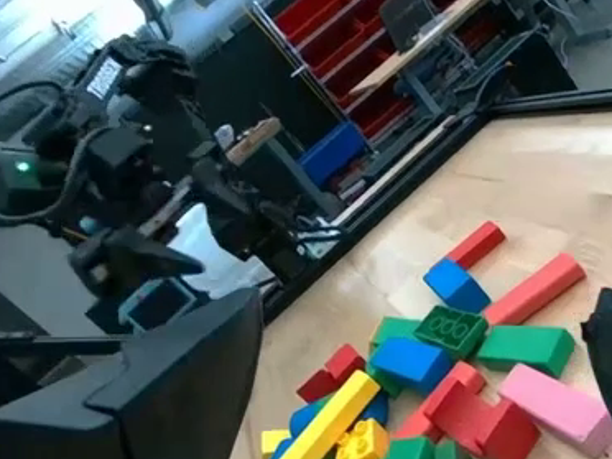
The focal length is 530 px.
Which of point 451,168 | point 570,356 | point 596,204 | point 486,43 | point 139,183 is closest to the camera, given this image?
point 570,356

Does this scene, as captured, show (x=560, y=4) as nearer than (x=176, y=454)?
No

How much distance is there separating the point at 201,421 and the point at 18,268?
17.454ft

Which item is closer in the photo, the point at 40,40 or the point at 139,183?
the point at 139,183

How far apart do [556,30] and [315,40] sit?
1883 millimetres

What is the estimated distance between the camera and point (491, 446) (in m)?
0.273

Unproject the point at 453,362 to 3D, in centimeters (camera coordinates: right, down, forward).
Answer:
(10.5, 9.4, 36.8)

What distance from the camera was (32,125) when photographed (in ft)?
1.830

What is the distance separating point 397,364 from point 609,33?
12.238 ft

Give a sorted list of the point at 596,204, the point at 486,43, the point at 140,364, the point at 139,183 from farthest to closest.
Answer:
1. the point at 486,43
2. the point at 139,183
3. the point at 596,204
4. the point at 140,364

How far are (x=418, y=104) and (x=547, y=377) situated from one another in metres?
3.479

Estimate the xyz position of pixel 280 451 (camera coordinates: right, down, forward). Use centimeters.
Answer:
(-1.8, 17.5, 43.0)

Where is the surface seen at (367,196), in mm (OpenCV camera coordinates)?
(100, -52, 840)

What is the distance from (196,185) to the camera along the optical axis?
0.544 metres

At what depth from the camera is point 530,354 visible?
0.314 m

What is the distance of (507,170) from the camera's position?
585mm

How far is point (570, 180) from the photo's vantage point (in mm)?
467

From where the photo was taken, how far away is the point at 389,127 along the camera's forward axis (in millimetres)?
3799

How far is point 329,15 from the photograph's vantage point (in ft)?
14.118

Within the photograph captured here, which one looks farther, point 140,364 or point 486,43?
point 486,43

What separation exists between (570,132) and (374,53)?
3.991 meters

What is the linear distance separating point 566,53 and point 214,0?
2.909 meters

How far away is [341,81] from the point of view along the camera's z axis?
4.346 m
